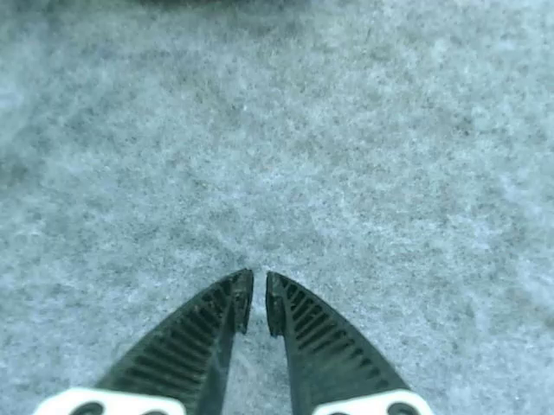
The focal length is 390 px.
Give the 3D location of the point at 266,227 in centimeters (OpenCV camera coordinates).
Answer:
(-0.7, 0.7, 13.6)

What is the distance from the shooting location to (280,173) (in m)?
0.139

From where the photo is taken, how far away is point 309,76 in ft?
0.472

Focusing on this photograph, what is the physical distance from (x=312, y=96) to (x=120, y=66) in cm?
7.0

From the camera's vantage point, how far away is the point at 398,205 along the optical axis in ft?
0.458

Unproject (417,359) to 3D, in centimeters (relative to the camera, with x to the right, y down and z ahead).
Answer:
(4.5, 5.2, 13.3)

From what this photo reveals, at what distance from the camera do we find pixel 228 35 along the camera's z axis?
144mm

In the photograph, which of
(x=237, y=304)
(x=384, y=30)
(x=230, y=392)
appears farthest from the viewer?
(x=384, y=30)

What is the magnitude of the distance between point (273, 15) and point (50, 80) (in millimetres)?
84

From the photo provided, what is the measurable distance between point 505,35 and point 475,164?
0.054 m

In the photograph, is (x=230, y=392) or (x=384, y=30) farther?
(x=384, y=30)

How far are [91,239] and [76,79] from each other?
0.188 ft

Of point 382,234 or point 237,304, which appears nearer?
point 237,304

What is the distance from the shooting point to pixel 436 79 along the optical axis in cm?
14.7

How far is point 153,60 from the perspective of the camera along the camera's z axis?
0.464 ft

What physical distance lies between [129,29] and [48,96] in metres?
0.037

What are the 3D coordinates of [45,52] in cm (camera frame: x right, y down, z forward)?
(-8.6, -5.6, 13.9)

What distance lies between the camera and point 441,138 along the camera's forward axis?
0.144 meters

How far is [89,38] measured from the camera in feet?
0.463

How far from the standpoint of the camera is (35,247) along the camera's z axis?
0.428 feet

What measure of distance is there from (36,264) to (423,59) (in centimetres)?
15.5

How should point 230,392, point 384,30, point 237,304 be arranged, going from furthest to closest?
1. point 384,30
2. point 230,392
3. point 237,304
